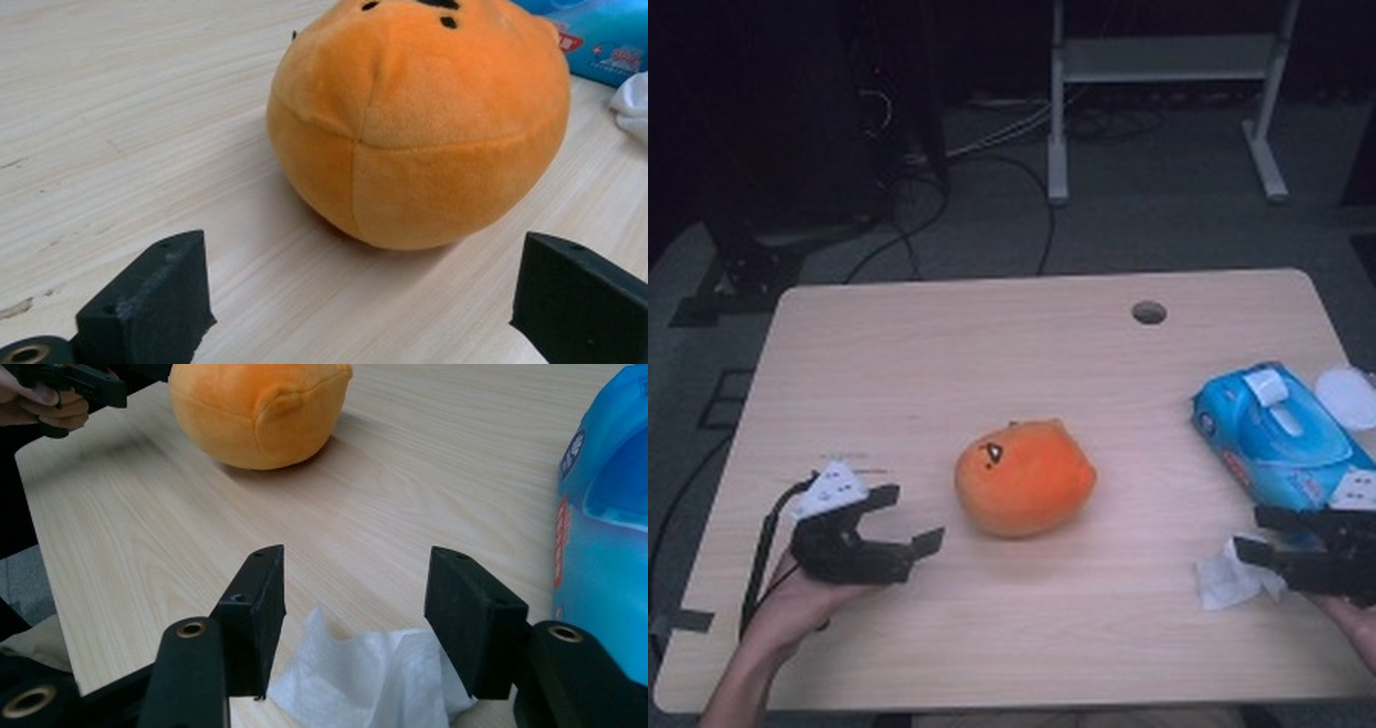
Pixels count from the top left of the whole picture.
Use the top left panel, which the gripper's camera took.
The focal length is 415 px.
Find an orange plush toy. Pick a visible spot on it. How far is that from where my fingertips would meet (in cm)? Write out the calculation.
Where the fingertips would meet: pixel (361, 254), depth ≈ 11.4 cm
Orange plush toy: pixel (416, 120), depth ≈ 12.7 cm
Forward = object depth - fingertip depth = 12.7 - 11.4 = 1.3 cm
Right of the fingertips ≈ 1.8 cm
Down from the fingertips ≈ -4.0 cm
Total distance = sqrt(forward^2 + right^2 + down^2) = sqrt(1.3^2 + 1.8^2 + (-4.0)^2) = 4.6 cm
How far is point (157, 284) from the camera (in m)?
0.073
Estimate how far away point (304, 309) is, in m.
0.173
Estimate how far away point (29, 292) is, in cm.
16.0
